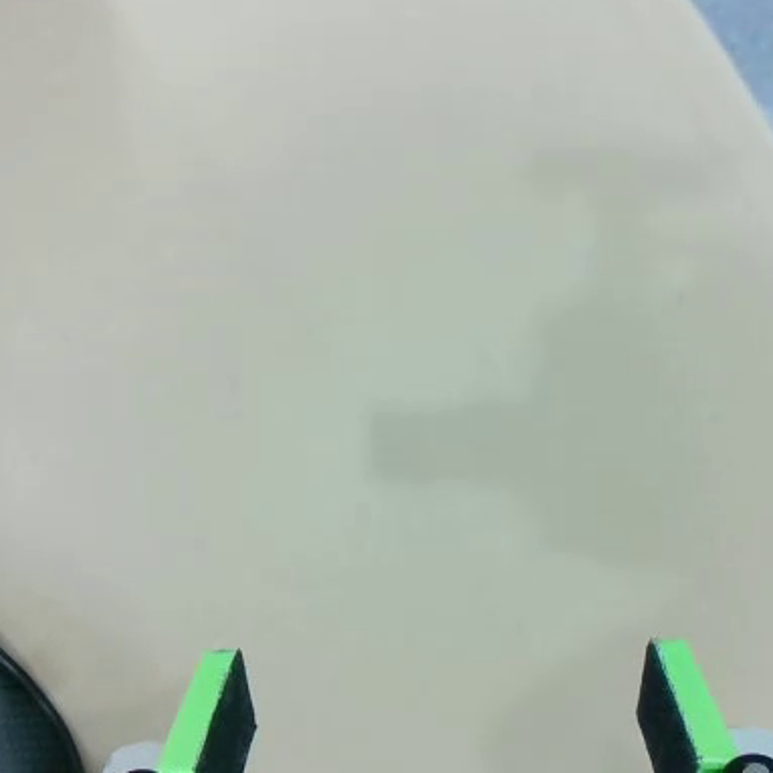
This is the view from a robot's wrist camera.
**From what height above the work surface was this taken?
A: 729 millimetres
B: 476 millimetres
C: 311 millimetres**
C

